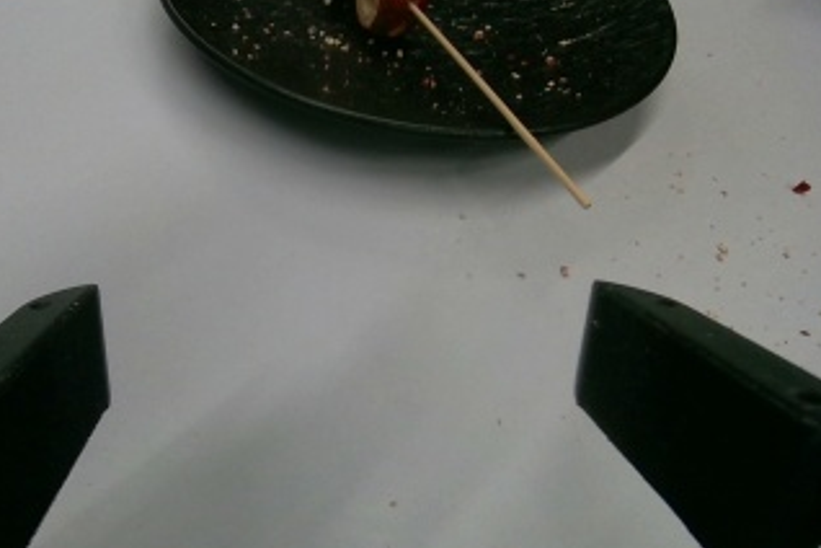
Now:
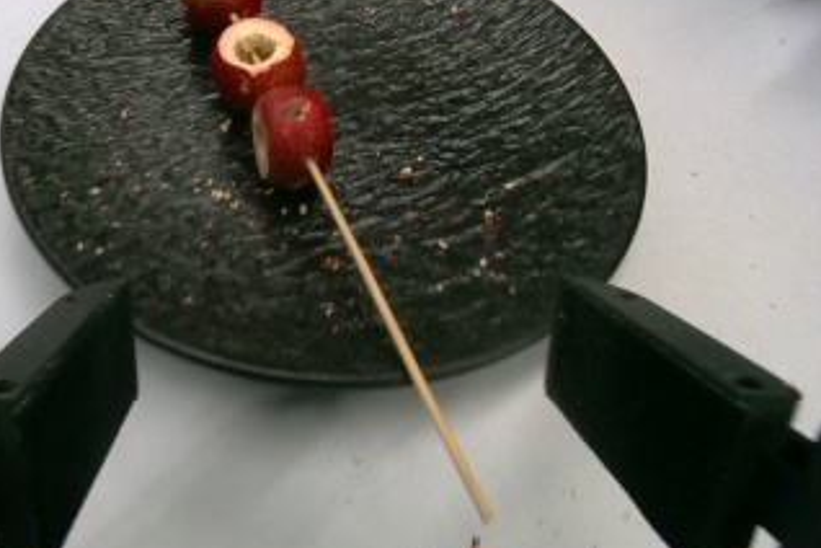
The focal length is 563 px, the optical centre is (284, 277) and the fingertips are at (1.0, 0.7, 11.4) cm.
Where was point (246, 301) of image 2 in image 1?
[366, 96]
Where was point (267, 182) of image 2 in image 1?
[370, 31]
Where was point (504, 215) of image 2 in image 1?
[562, 60]
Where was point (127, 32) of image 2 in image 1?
out of view
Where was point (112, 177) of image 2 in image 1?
[246, 21]
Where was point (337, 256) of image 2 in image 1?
[433, 79]
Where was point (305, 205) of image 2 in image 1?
[401, 50]
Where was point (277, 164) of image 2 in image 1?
[386, 4]
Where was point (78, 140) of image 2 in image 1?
out of view
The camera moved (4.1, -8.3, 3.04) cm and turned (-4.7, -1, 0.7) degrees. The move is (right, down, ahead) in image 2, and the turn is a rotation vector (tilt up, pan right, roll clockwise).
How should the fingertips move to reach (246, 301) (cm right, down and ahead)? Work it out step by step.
Match in image 1: (366, 96)
Lens distortion: small
Without the rotation = (366, 96) rotated by (4.7, 1, -0.7) degrees = (376, 42)
Parallax in y = 42 - 301 = -259 px
Pixels from centre = 42 - 277 = -235 px
Depth = (focal length * move down - pixels from centre * move ahead) / parallax = (563 * (-8.3) - (-235) * 3.04) / (-259) = (-4672.9 - (-714.4)) / (-259) = -3958.5 / (-259) = 15.3 cm
Right of the camera = (x - centre x) * depth / focal length = (246 - 284) * 15.3 / 563 = -1.0 cm
Down from the camera = (y - centre y) * depth / focal length = (301 - 277) * 15.3 / 563 = 0.7 cm
From the fingertips = (right, down, depth) - fingertips = (-1.0, 0.7, 15.3) - (1.0, 0.7, 11.4) = (-2.0, 0.0, 3.9) cm
Between the fingers? no
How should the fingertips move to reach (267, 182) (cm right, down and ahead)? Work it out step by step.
Match in image 1: (370, 31)
Lens distortion: small
Without the rotation = (370, 31) rotated by (4.7, 1, -0.7) degrees = (380, -28)
Parallax in y = -28 - 182 = -210 px
Pixels from centre = -28 - 277 = -305 px
Depth = (focal length * move down - pixels from centre * move ahead) / parallax = (563 * (-8.3) - (-305) * 3.04) / (-210) = (-4672.9 - (-927.2)) / (-210) = -3745.7 / (-210) = 17.8 cm
Right of the camera = (x - centre x) * depth / focal length = (267 - 284) * 17.8 / 563 = -0.5 cm
Down from the camera = (y - centre y) * depth / focal length = (182 - 277) * 17.8 / 563 = -3.0 cm
From the fingertips = (right, down, depth) - fingertips = (-0.5, -3.0, 17.8) - (1.0, 0.7, 11.4) = (-1.5, -3.7, 6.4) cm
Between the fingers? no
